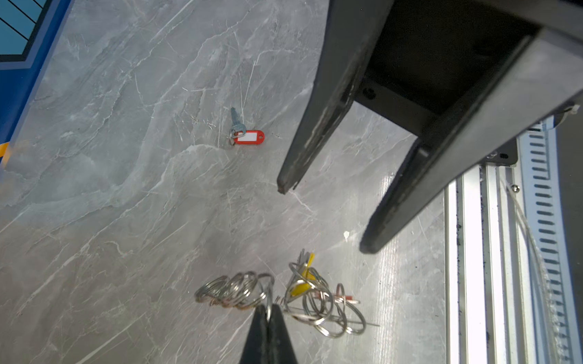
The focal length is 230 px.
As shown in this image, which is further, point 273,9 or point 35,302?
point 273,9

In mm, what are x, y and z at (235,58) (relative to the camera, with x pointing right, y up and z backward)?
(-99, 200, -395)

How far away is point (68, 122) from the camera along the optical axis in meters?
0.371

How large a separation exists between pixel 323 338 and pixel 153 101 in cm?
42.5

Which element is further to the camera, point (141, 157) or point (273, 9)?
point (273, 9)

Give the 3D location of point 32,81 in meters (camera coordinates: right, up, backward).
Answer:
(-0.505, 0.183, -0.402)

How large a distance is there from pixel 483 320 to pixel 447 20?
13.37 inches

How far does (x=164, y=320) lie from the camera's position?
292 millimetres

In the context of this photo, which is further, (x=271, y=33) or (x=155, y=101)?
(x=271, y=33)

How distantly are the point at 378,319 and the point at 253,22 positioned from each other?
1.558 ft

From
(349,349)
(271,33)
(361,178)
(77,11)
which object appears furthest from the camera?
(77,11)

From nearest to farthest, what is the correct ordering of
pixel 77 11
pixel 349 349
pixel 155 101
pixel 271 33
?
1. pixel 349 349
2. pixel 155 101
3. pixel 271 33
4. pixel 77 11

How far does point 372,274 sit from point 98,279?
382 mm

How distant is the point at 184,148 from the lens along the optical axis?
355mm

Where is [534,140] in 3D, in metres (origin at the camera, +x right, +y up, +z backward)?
(0.326, 0.053, -0.351)

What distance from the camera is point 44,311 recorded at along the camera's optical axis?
0.964 ft

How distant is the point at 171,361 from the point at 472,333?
371 mm

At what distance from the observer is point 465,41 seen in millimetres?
91

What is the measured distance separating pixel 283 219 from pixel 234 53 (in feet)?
0.931

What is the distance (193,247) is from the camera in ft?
1.035

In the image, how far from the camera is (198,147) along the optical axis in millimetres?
355

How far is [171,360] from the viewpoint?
0.280m

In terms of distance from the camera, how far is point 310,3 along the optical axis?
0.420 meters
